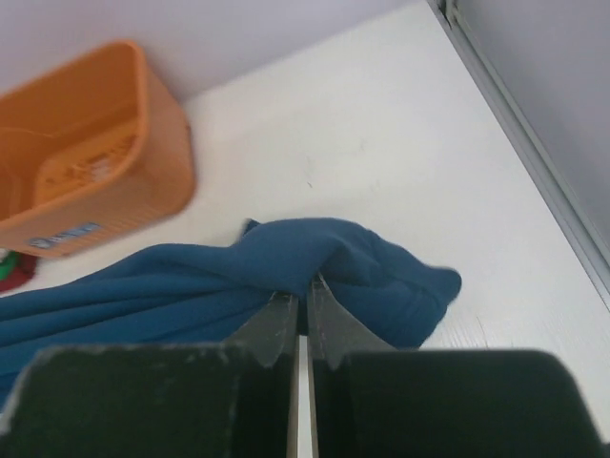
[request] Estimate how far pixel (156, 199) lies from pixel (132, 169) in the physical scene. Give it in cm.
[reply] 8.8 centimeters.
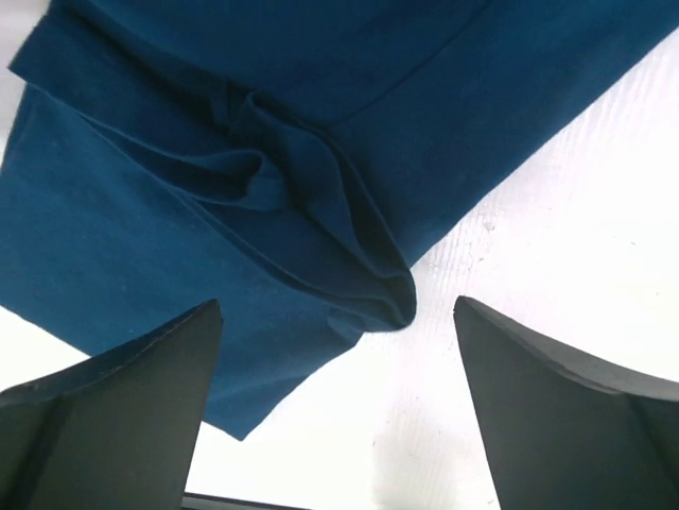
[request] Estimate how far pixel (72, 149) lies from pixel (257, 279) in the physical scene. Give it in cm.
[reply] 11.0 centimeters.
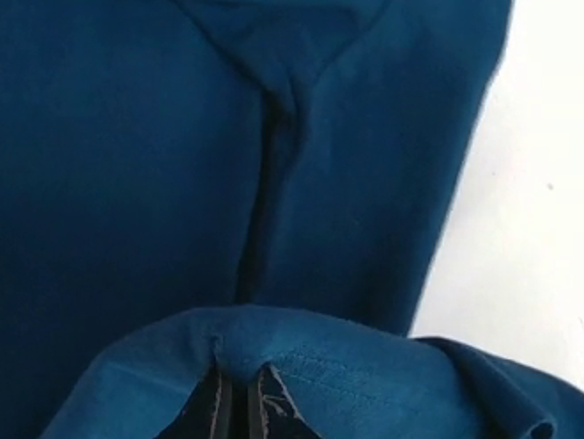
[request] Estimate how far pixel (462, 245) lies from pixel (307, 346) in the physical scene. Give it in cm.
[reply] 19.2 centimeters.
